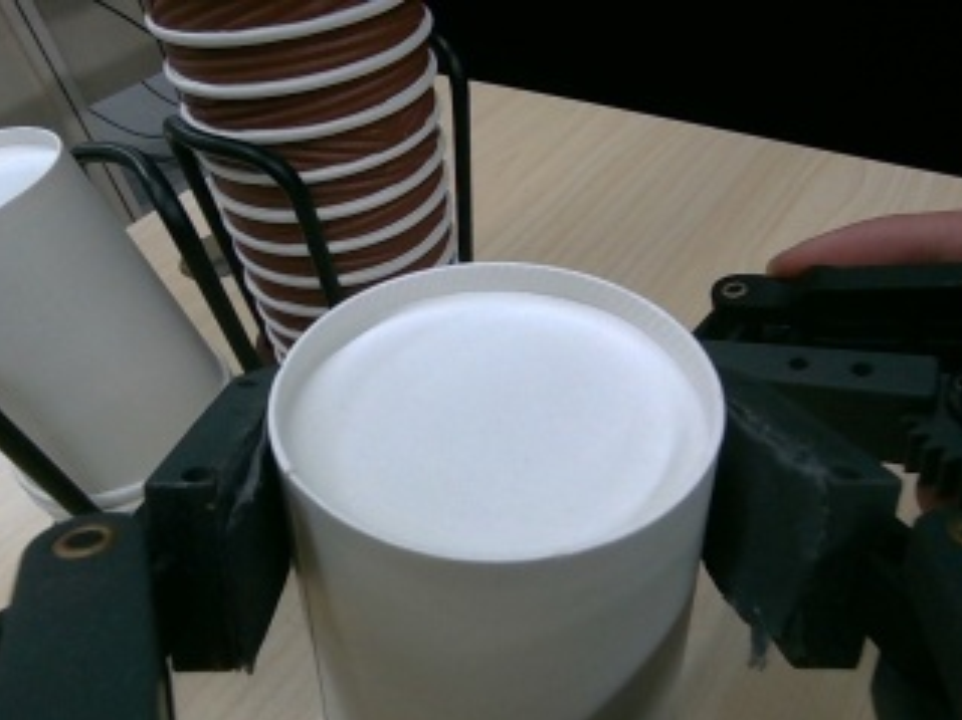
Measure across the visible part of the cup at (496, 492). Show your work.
True size ≈ 4.8 cm
Endpoints: (284, 492), (710, 492)
Apparent size = 710 - 284 = 426 px
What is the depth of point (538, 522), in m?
0.069
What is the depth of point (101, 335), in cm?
17.2
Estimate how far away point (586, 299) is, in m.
0.097
